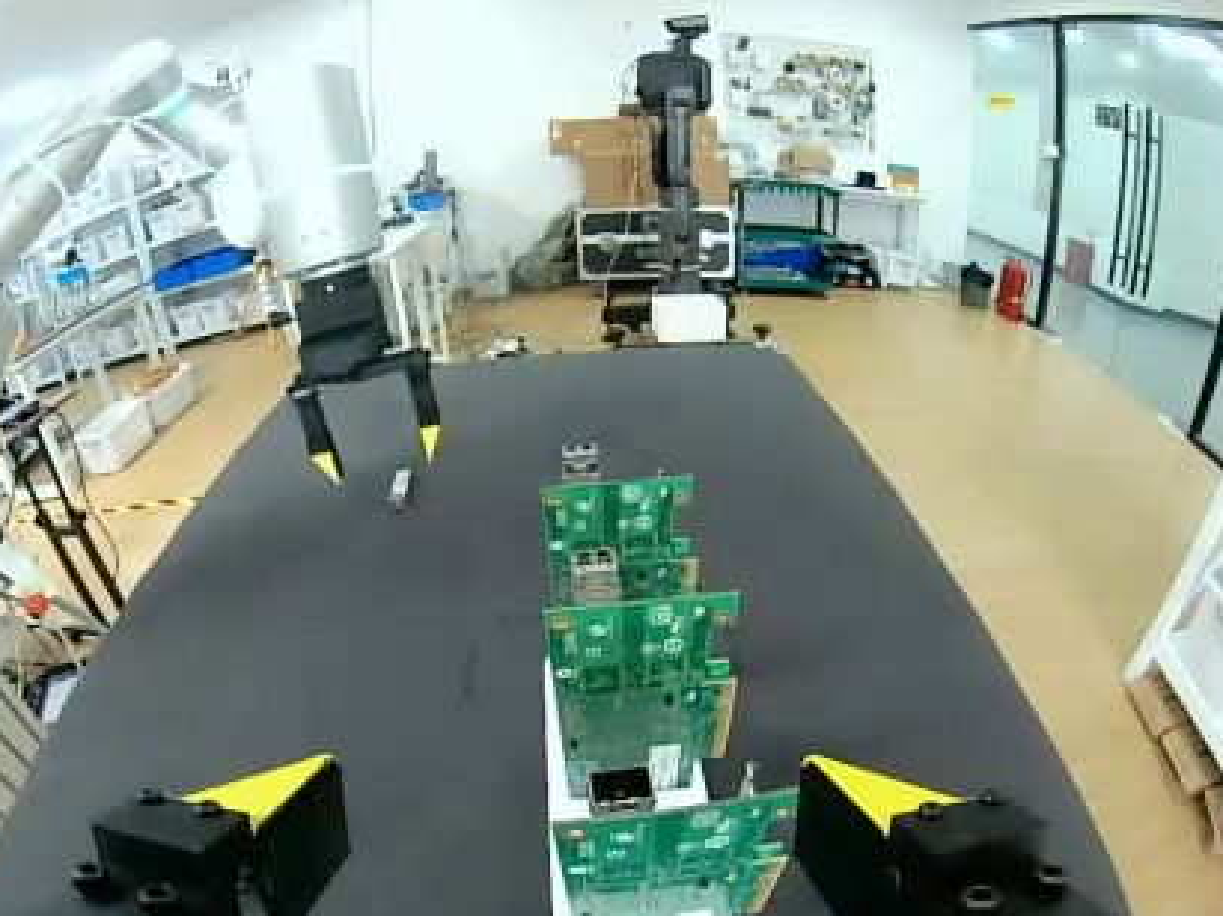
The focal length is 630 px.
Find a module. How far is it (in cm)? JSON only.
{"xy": [644, 688], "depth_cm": 23.3}
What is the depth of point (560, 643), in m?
0.214
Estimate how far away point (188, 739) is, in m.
0.332
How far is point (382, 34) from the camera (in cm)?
293.1
